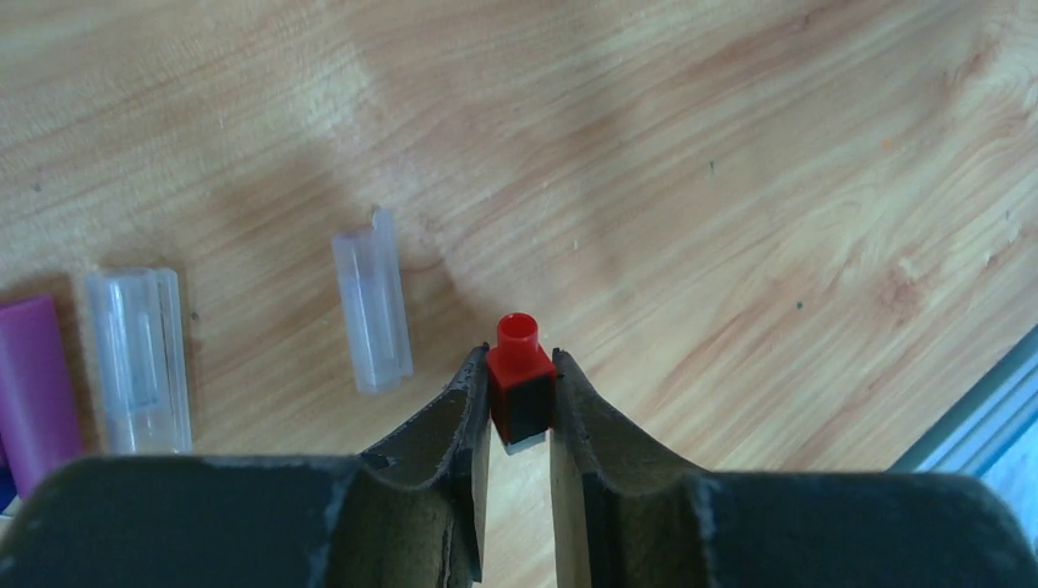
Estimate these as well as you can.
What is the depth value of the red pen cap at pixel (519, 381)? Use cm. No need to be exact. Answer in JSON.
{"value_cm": 12}

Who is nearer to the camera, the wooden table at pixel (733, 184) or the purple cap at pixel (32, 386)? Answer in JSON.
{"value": "purple cap"}

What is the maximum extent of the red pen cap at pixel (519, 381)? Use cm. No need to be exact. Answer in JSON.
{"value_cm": 3}

